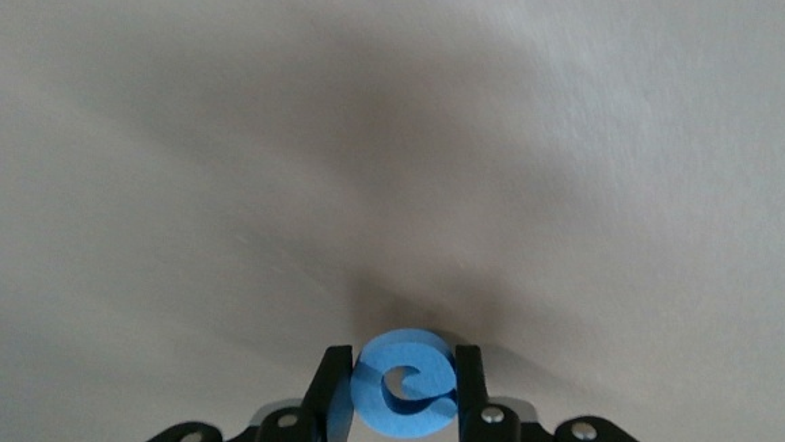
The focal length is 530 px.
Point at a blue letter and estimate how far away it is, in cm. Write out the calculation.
Pixel: (404, 384)
Edge pixels: (401, 330), (405, 438)
Span in pixels = sqrt((405 - 401)**2 + (438 - 330)**2) = 108 px
Physical span ~ 3.2 cm
Depth = focal length * physical span / span in pixels = 530 * 3.2 / 108 = 15.7 cm
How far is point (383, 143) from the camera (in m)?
0.150
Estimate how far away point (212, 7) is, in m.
0.143
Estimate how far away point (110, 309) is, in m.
0.162
